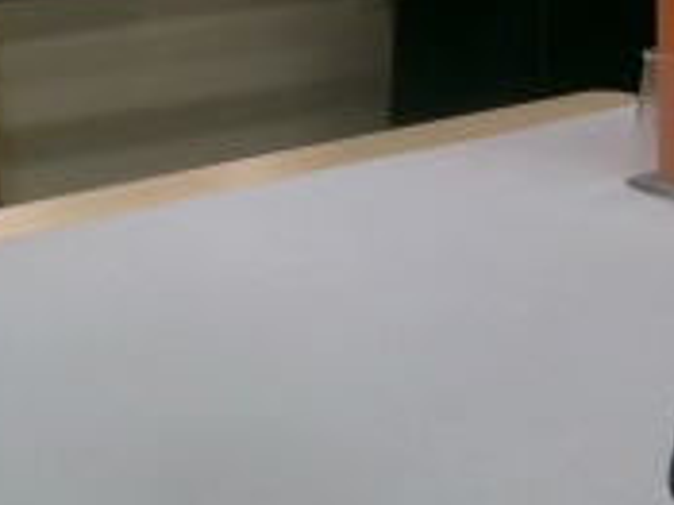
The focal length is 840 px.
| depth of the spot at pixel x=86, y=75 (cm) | 151 |
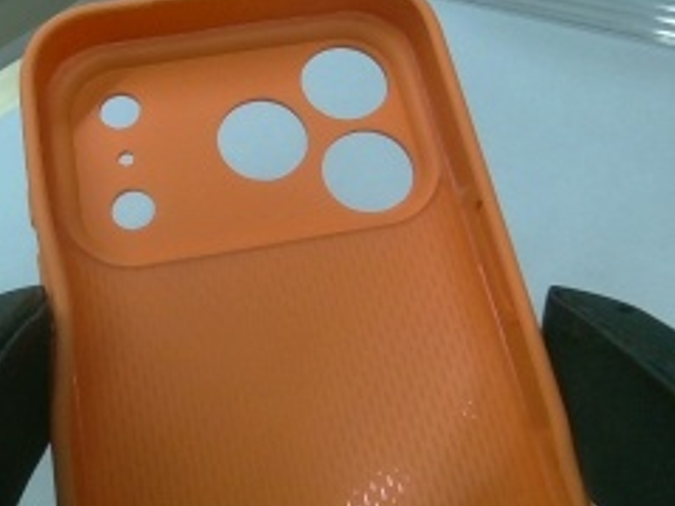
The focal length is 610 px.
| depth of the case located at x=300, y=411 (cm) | 9 |
